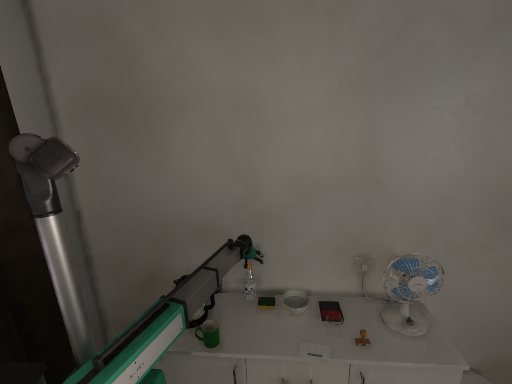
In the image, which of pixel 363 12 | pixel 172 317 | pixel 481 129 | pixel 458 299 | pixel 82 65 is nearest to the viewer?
pixel 172 317

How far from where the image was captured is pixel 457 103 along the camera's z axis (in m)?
1.22

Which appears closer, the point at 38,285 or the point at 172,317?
the point at 172,317

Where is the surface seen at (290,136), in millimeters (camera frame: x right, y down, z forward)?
(170, -273, 1335)

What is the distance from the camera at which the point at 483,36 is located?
3.743 feet

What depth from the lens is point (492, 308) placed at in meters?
1.50

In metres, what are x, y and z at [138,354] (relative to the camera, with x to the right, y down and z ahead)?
(-0.290, 0.401, 0.668)

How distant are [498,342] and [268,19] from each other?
2.13 meters

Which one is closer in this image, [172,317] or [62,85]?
[172,317]

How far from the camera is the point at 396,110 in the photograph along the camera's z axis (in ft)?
4.12

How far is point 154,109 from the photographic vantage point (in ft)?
4.46

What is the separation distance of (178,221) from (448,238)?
1.44m

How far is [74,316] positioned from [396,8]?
1.58 meters

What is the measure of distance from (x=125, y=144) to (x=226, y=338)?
3.623ft

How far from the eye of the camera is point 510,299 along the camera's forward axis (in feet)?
4.83

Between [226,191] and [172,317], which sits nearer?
[172,317]

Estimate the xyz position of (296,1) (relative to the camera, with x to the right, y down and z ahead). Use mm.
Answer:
(175, -822, 1169)

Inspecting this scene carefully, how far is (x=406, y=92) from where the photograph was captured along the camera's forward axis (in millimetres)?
1230

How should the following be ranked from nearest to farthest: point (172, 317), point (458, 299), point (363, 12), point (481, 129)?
point (172, 317)
point (363, 12)
point (481, 129)
point (458, 299)

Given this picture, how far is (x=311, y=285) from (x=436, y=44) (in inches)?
52.03

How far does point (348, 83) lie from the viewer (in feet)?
4.07

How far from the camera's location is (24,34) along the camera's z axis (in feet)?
4.16

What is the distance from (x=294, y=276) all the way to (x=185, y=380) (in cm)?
74.5
